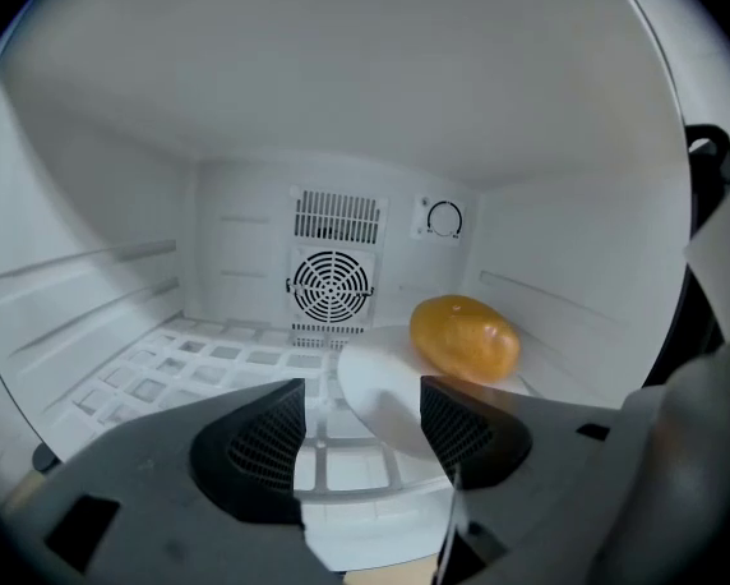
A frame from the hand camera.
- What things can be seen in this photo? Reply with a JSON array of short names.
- ["yellow-orange rounded object", "white plate", "white wire-grid shelf", "round fan grille", "slotted vent", "control dial", "gripper fingers"]
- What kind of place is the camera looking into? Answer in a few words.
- The inside of a white refrigerator or freezer
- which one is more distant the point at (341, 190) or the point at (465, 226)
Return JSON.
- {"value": "point at (465, 226)"}
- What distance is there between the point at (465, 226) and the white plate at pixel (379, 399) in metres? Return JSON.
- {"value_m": 0.193}
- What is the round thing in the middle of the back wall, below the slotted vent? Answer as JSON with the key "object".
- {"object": "fan grille"}
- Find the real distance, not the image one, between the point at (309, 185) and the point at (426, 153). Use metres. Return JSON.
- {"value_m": 0.111}
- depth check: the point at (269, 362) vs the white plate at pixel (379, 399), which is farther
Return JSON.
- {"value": "point at (269, 362)"}
